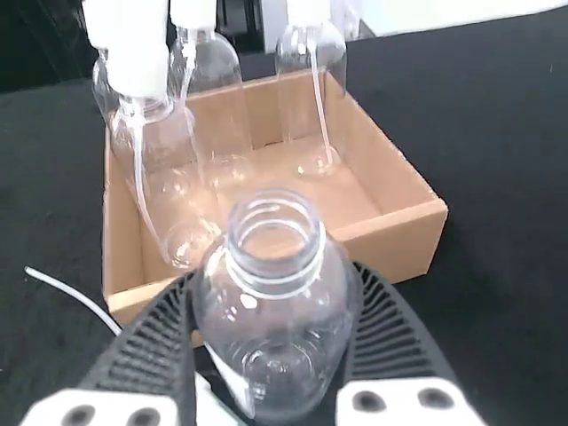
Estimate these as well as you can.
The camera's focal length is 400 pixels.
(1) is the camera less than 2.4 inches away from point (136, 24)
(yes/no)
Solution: No
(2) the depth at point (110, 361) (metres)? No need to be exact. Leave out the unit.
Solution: 0.09
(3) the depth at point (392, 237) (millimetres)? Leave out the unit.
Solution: 177
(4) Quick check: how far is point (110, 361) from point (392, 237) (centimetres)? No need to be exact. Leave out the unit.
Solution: 13
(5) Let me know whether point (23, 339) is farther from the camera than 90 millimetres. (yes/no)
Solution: Yes
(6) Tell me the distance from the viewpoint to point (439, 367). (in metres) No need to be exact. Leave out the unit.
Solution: 0.08
